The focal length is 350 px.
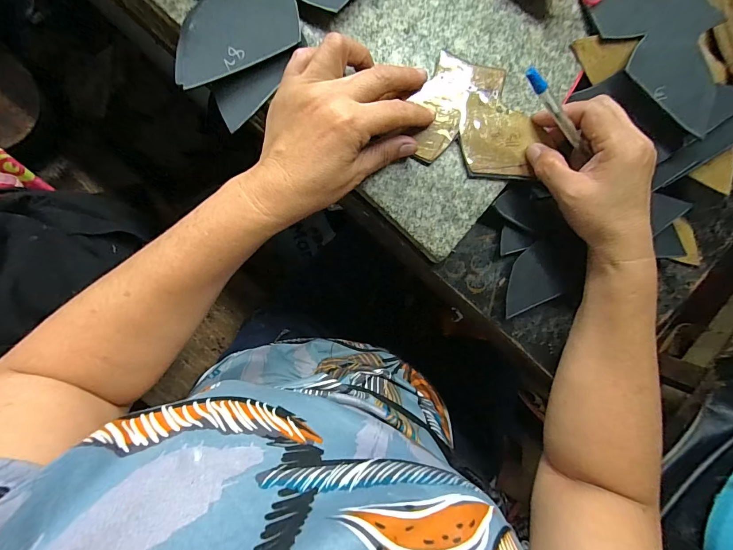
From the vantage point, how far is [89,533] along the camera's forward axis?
0.137 metres

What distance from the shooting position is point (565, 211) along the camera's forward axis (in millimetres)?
274

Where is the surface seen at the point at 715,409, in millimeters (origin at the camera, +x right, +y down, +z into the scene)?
(496, 191, 500)

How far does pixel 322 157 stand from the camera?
230 millimetres

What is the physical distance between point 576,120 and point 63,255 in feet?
1.662

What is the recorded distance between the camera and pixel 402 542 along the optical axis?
18.6 cm

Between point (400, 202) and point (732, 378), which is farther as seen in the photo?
point (732, 378)

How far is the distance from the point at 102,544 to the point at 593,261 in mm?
341

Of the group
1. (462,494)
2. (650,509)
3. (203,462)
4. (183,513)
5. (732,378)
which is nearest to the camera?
(183,513)

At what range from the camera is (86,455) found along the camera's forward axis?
171mm

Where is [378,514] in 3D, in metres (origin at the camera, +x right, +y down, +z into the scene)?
(0.006, 0.125, 0.185)

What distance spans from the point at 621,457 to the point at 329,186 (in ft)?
0.999

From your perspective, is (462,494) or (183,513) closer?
(183,513)

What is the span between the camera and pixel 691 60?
0.284 m

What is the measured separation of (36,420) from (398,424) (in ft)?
0.806

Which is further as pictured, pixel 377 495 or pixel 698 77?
pixel 698 77

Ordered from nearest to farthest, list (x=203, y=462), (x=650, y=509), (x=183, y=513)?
(x=183, y=513) → (x=203, y=462) → (x=650, y=509)

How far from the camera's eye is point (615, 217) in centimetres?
25.6

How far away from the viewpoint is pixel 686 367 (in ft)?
1.987

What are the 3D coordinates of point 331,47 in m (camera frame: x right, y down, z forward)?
(-0.023, -0.149, 0.231)

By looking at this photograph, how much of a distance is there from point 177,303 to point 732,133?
1.506ft

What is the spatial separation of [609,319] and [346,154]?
23.7 centimetres

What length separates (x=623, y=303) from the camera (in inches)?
10.54
